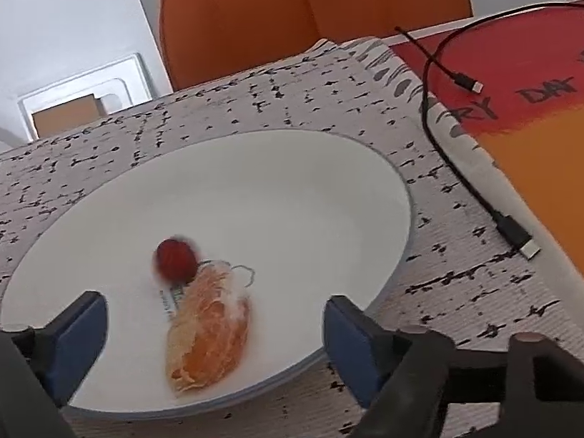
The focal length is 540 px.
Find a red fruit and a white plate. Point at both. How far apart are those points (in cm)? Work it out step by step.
Red fruit: pixel (175, 260), depth ≈ 27.8 cm
White plate: pixel (310, 212), depth ≈ 28.3 cm
Offset in the image plane ≈ 7.6 cm
Depth offset = 28.3 − 27.8 = 0.5 cm
Total distance = √(offset in the image plane² + depth offset²) = √(7.6² + 0.5²) = 7.6 cm
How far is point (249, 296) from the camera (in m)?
0.255
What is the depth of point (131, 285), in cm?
29.1
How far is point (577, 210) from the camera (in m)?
0.233
